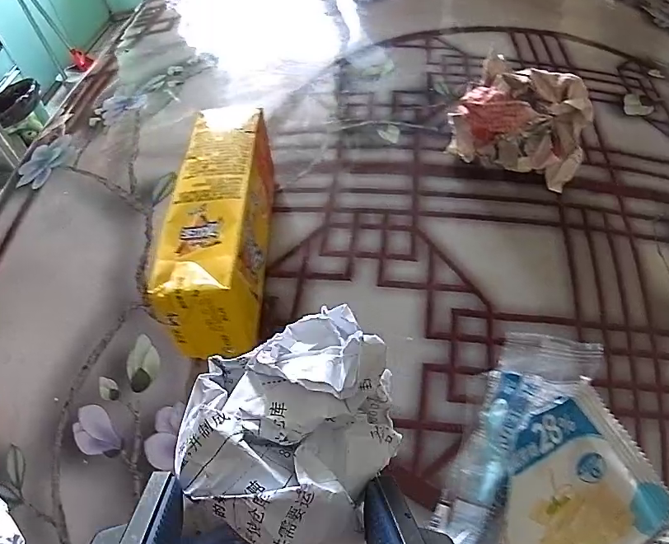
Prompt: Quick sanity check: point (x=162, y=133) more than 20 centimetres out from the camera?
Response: Yes

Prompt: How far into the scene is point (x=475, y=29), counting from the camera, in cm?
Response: ~42.4 centimetres

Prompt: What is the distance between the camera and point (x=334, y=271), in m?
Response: ~0.273 metres

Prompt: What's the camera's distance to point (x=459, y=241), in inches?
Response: ~10.9 inches

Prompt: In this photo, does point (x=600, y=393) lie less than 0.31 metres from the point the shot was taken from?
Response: Yes

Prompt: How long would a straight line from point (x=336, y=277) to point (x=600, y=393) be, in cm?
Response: ~14.8 centimetres

